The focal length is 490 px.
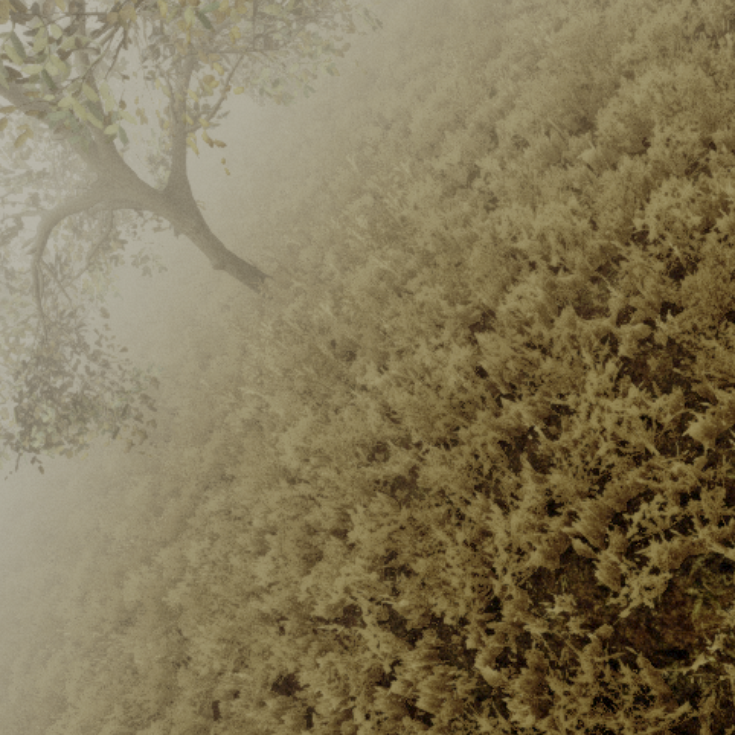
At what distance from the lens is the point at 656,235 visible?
3906mm

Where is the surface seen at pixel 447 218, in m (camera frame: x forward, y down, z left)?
(6.15, -1.79, -1.00)

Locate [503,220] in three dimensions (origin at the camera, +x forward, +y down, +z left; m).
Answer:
(5.35, -1.55, -1.48)

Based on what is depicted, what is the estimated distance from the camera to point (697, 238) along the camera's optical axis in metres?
3.85

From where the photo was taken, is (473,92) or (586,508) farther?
(473,92)

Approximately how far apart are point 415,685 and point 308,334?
212 inches

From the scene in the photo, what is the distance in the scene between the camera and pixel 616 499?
3.35 metres

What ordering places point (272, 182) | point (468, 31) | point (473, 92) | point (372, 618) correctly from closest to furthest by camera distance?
point (372, 618), point (473, 92), point (468, 31), point (272, 182)

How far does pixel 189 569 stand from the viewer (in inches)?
279

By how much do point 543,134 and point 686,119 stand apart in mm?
1786

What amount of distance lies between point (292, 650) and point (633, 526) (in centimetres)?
343

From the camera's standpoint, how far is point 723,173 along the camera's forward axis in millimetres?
4017

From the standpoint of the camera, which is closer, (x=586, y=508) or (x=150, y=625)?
(x=586, y=508)

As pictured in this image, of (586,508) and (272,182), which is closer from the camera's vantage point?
(586,508)

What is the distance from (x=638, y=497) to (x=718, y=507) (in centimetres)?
67

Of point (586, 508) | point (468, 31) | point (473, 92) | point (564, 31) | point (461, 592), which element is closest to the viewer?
point (586, 508)

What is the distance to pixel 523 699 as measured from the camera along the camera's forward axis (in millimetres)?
2975

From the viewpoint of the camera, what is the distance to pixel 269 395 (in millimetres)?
7648

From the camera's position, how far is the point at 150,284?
20.3m

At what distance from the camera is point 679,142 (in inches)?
185

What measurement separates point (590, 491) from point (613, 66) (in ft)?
15.0

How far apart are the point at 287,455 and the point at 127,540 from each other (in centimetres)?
570
